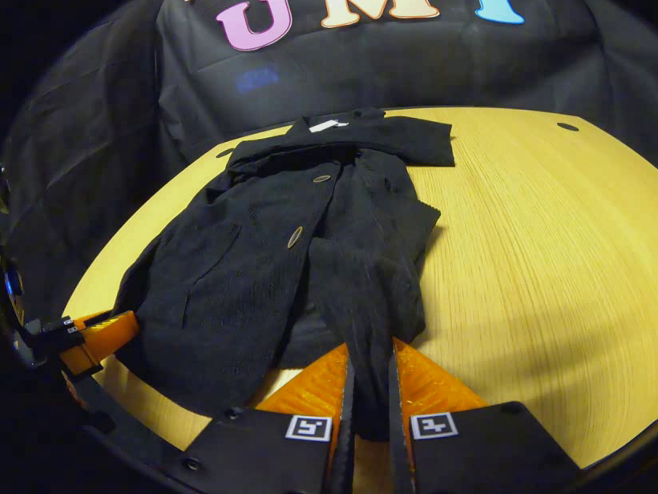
Going straight from the spot at pixel (216,169) to the garment at (243,265) covers 38.7 cm.
The range from the camera to the spot at pixel (240,381) is 14.4 cm.
Looking at the garment at (243,265) and the spot at pixel (277,172), the one further back is the spot at pixel (277,172).
